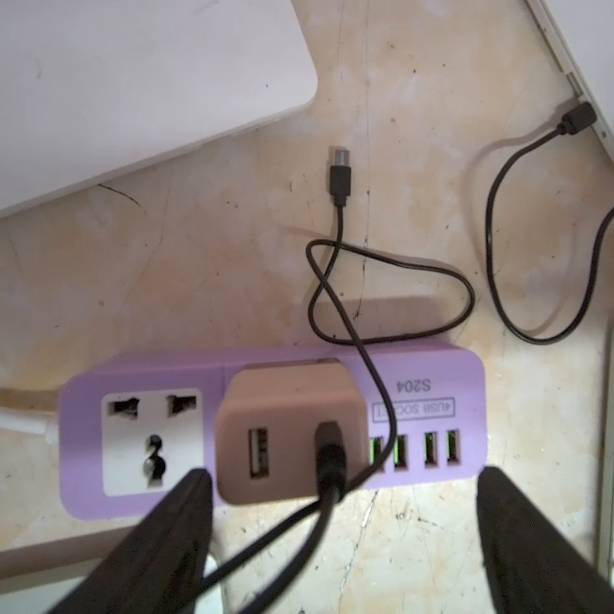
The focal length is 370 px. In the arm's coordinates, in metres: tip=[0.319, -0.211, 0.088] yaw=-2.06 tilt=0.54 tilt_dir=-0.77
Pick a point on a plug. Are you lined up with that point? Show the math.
Plug: pixel (289, 417)
Spot straight below the gripper: (339, 488)
Error right in the picture: about -0.013 m
Error up in the picture: about 0.017 m
Picture right, in the arm's axes = (cos(yaw), sin(yaw)) = (cos(-2.06), sin(-2.06)) = (-0.470, -0.883)
Picture up, in the arm's axes = (-sin(yaw), cos(yaw)) = (0.883, -0.470)
Move = error right * picture right + error up * picture up = -0.013 * (-0.470, -0.883) + 0.017 * (0.883, -0.470) = (0.021, 0.003) m
Target = tip + move = (0.319, -0.211) + (0.021, 0.003) = (0.340, -0.208) m
Distance to move = sqrt(0.021^2 + 0.003^2) = 0.021 m
Lined up (within 0.02 m)? 0.021 >= 0.02, so no
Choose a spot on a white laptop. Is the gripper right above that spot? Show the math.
White laptop: pixel (8, 74)
Spot straight below the gripper: (339, 488)
Error right in the picture: about -0.115 m
Error up in the picture: about 0.124 m
Picture right, in the arm's axes = (cos(yaw), sin(yaw)) = (cos(-2.06), sin(-2.06)) = (-0.470, -0.883)
Picture up, in the arm's axes = (-sin(yaw), cos(yaw)) = (0.883, -0.470)
Move = error right * picture right + error up * picture up = -0.115 * (-0.470, -0.883) + 0.124 * (0.883, -0.470) = (0.164, 0.043) m
Target = tip + move = (0.319, -0.211) + (0.164, 0.043) = (0.483, -0.168) m
Distance to move = sqrt(0.164^2 + 0.043^2) = 0.170 m
Lined up (within 0.02 m)? 0.170 >= 0.02, so no
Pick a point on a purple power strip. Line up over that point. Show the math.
Purple power strip: pixel (431, 373)
Spot straight below the gripper: (339, 488)
Error right in the picture: about 0.043 m
Error up in the picture: about 0.017 m
Picture right, in the arm's axes = (cos(yaw), sin(yaw)) = (cos(-2.06), sin(-2.06)) = (-0.470, -0.883)
Picture up, in the arm's axes = (-sin(yaw), cos(yaw)) = (0.883, -0.470)
Move = error right * picture right + error up * picture up = 0.043 * (-0.470, -0.883) + 0.017 * (0.883, -0.470) = (-0.005, -0.046) m
Target = tip + move = (0.319, -0.211) + (-0.005, -0.046) = (0.314, -0.257) m
Distance to move = sqrt((-0.005)^2 + (-0.046)^2) = 0.046 m
Lined up before the move (within 0.02 m)? 0.046 >= 0.02, so no
